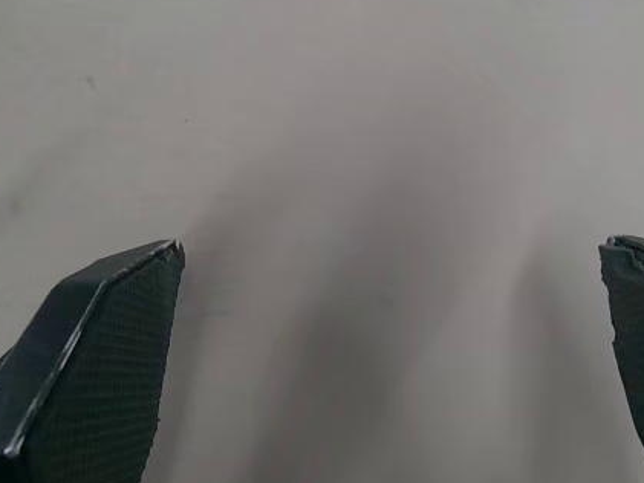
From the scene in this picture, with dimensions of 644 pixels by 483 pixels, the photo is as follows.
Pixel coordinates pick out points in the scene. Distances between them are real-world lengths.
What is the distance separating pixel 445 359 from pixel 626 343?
32mm

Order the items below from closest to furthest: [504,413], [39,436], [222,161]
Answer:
[39,436]
[504,413]
[222,161]

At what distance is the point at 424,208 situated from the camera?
0.129 meters

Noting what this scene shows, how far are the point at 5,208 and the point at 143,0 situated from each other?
7.5cm

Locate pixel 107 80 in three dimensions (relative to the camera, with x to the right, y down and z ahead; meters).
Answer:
(-0.052, -0.039, 0.144)

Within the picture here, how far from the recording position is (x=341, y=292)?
0.383 feet

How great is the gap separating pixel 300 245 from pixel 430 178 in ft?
0.114

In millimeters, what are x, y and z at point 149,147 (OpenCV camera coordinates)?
(-38, -21, 132)

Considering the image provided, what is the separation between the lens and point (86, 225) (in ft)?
0.393

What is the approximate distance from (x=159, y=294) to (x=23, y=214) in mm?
49

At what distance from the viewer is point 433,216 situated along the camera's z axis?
128 millimetres

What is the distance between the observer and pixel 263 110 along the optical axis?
0.141m

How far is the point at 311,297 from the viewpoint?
116mm

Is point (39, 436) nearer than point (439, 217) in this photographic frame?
Yes

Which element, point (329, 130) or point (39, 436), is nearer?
point (39, 436)

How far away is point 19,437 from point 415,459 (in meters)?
0.064

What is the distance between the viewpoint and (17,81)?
142 millimetres

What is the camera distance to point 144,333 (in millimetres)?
84

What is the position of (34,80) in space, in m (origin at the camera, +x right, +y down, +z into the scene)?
(-0.069, -0.039, 0.143)

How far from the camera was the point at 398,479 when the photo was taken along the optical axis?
100 mm

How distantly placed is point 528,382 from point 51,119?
0.376ft

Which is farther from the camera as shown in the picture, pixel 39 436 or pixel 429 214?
pixel 429 214

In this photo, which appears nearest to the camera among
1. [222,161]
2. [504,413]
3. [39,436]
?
[39,436]
